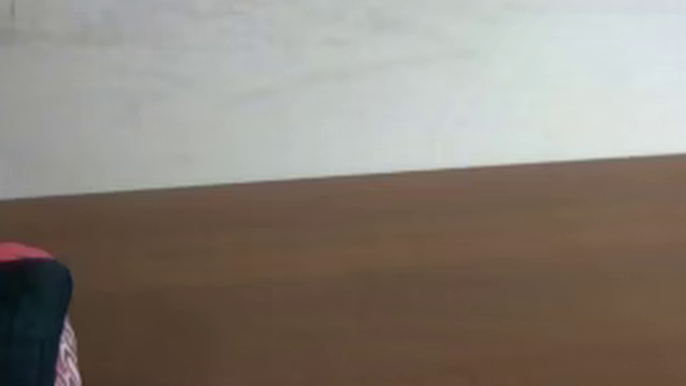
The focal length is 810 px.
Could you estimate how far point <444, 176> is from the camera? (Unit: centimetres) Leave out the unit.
63.7
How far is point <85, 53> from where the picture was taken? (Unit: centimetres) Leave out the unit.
58.8
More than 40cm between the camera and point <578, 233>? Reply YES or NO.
YES.
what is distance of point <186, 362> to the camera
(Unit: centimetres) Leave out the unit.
42.3
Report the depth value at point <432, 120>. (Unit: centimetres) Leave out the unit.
63.4
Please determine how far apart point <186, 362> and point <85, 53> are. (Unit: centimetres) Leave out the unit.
26.8
